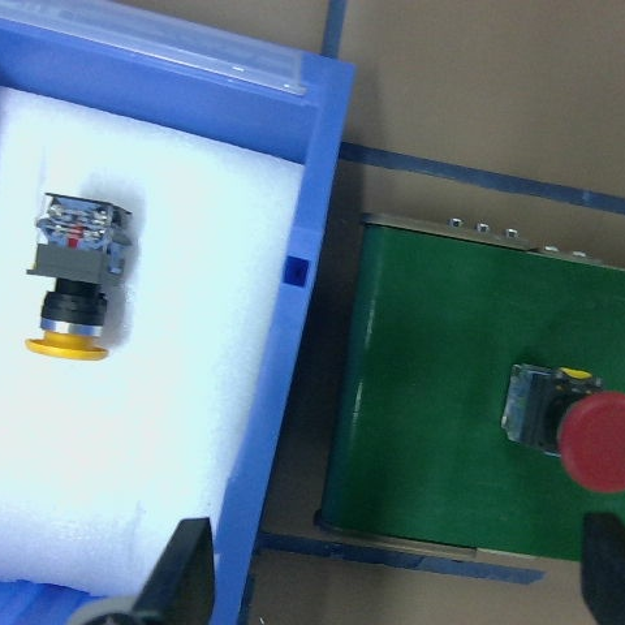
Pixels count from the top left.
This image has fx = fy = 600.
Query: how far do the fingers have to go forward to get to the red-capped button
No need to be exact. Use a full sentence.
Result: Counting only the direction the gripper points, the red-capped button is ahead of the jaw tips by 0.08 m.
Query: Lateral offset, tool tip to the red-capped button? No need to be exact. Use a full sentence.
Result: Centering the tool tip on the red-capped button calls for a sideways translation of 0.09 m right.
